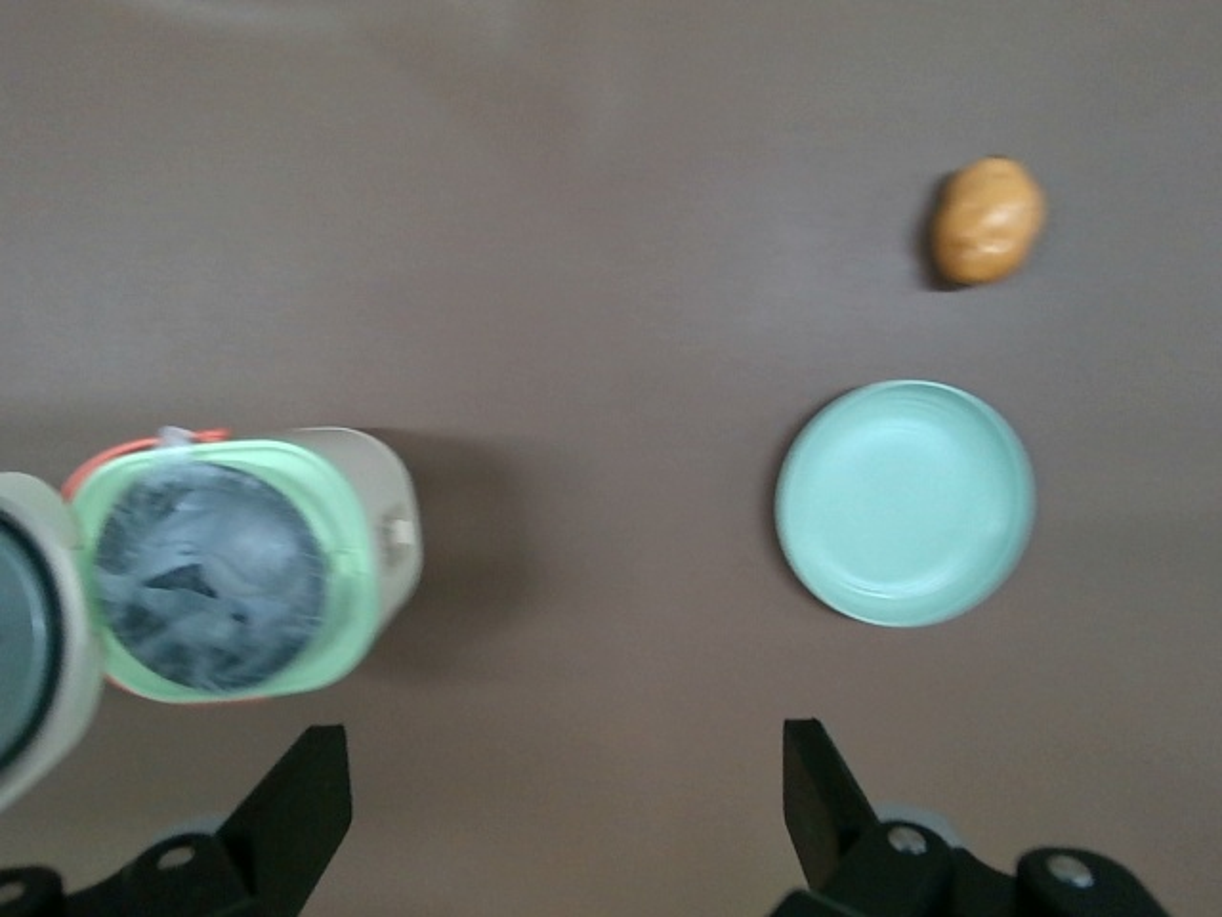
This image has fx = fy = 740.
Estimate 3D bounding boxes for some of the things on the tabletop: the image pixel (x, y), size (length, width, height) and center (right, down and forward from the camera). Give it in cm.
brown potato: [988, 220], [8.8, 6.9, 6.0], [27.3, -17.3, 54.3] cm
turquoise plate: [902, 503], [20.1, 19.4, 2.0], [23.6, 3.7, 59.2] cm

